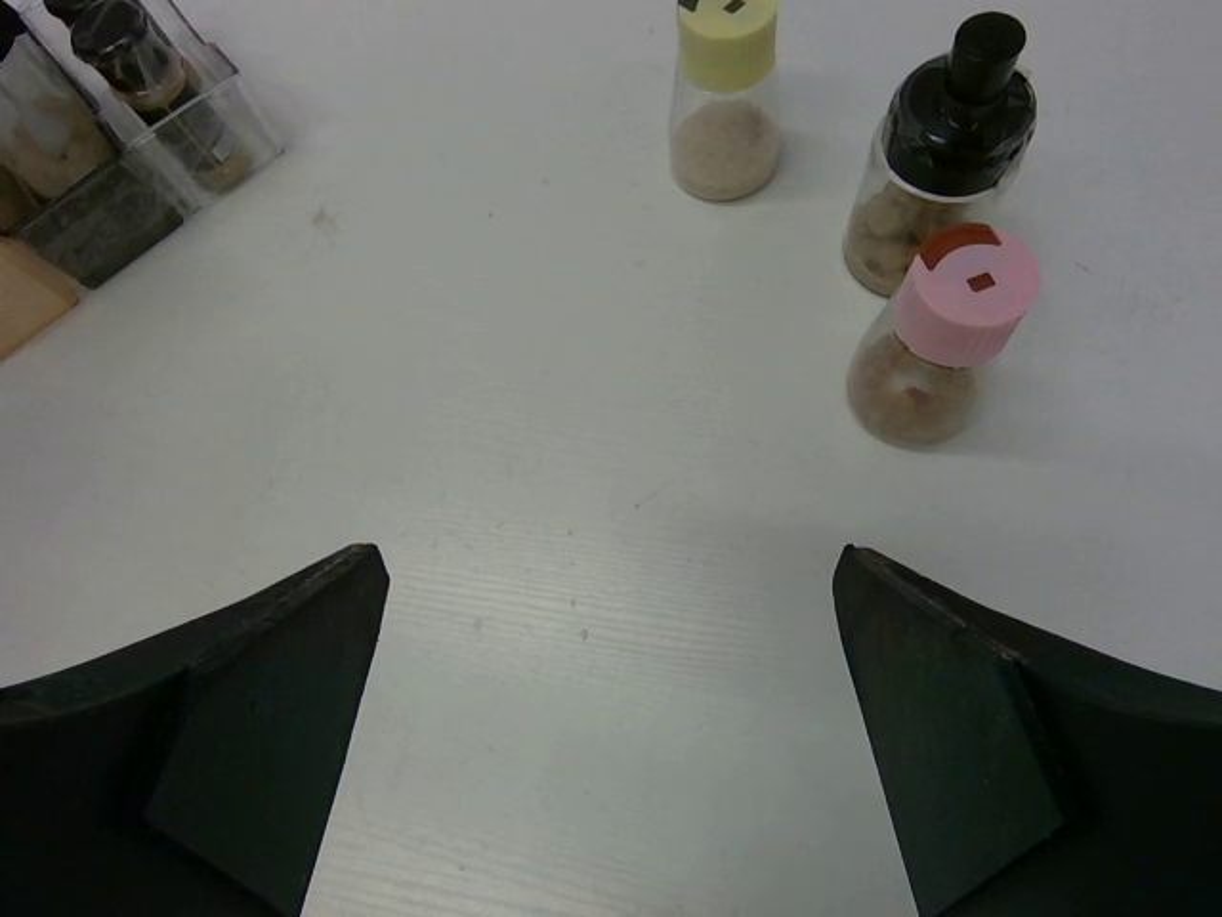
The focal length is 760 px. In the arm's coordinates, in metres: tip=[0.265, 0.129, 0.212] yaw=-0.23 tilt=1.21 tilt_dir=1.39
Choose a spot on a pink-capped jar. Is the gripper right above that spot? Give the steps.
Pink-capped jar: at (969, 287)
Spot straight below the gripper: (668, 660)
Offset right in the picture: about 0.121 m
Offset up in the picture: about 0.123 m
Picture right, in the arm's axes = (cos(yaw), sin(yaw)) = (cos(-0.23), sin(-0.23)) = (0.974, -0.228)
Picture up, in the arm's axes = (-sin(yaw), cos(yaw)) = (0.228, 0.974)
Move = offset right * picture right + offset up * picture up = 0.121 * (0.974, -0.228) + 0.123 * (0.228, 0.974) = (0.146, 0.092) m
Target = tip + move = (0.265, 0.129) + (0.146, 0.092) = (0.411, 0.221) m
Distance to move = sqrt(0.146^2 + 0.092^2) = 0.173 m
Lined up (within 0.02 m)? 0.173 >= 0.02, so no
